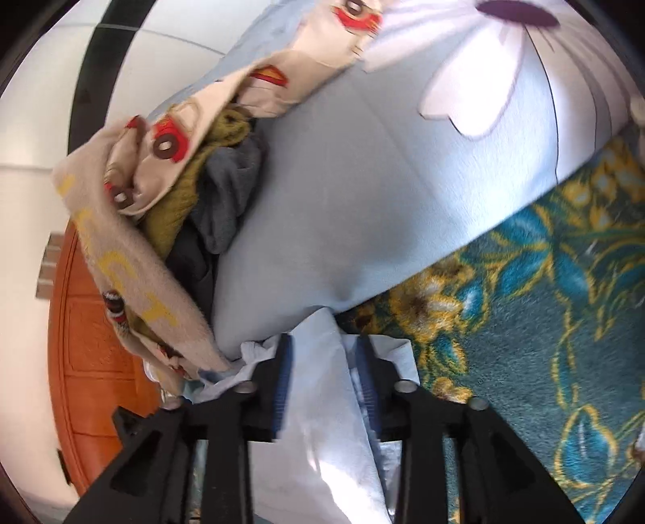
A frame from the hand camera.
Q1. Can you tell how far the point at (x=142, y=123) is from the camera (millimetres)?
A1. 163 mm

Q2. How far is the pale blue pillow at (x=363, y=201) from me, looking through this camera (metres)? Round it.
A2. 0.12 m

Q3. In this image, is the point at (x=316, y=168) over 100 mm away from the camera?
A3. yes

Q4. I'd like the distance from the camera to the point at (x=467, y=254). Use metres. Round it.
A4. 0.12 m

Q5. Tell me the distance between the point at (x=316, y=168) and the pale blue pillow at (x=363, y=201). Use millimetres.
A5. 43 mm

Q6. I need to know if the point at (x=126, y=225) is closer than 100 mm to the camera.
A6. no

